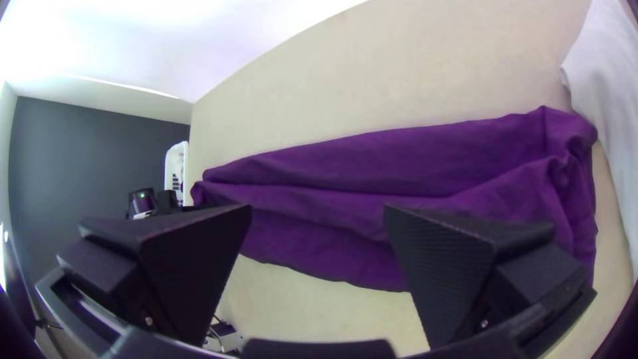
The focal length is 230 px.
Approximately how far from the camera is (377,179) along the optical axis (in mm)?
213

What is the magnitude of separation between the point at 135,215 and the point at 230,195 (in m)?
0.269

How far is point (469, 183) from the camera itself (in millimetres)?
161

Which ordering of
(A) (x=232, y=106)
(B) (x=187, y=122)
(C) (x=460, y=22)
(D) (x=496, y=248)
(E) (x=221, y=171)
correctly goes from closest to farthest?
(D) (x=496, y=248) < (C) (x=460, y=22) < (E) (x=221, y=171) < (A) (x=232, y=106) < (B) (x=187, y=122)

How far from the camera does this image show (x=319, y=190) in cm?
27.1

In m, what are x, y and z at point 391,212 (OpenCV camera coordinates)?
(0.033, 0.028, 0.101)

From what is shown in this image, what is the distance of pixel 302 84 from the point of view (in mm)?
347

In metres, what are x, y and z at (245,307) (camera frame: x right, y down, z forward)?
(-0.162, 0.340, 0.396)

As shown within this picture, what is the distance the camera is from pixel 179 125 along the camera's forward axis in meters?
1.476

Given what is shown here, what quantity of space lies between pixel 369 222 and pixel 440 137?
0.109m

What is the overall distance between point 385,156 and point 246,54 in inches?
22.93

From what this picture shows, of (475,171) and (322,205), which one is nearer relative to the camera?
(475,171)

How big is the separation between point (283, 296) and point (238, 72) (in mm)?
485

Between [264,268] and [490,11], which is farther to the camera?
[264,268]

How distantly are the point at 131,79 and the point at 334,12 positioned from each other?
88.1 cm

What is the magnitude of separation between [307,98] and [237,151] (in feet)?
0.672

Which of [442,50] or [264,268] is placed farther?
[264,268]

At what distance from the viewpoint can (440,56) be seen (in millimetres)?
213

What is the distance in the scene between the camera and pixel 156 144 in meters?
1.333

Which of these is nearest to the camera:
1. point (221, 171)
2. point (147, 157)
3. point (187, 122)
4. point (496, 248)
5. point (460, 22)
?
point (496, 248)

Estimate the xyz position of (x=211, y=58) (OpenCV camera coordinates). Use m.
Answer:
(-0.344, -0.299, 0.622)

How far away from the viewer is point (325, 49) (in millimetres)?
324

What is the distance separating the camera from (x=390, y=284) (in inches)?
8.38
